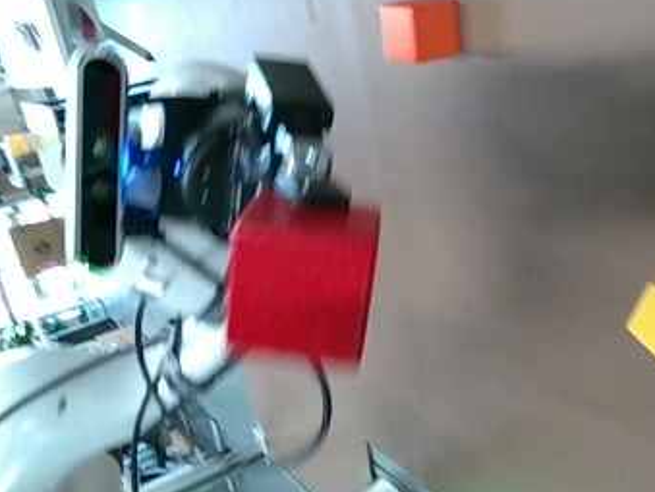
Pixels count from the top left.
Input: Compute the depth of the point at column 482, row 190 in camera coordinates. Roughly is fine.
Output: Around 70cm.
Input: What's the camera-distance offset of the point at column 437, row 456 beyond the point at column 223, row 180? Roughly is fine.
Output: Around 54cm.
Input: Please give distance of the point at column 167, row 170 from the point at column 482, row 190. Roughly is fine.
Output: Around 35cm.
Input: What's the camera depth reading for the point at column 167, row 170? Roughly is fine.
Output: Around 44cm.
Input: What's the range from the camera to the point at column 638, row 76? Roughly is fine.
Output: Around 50cm.
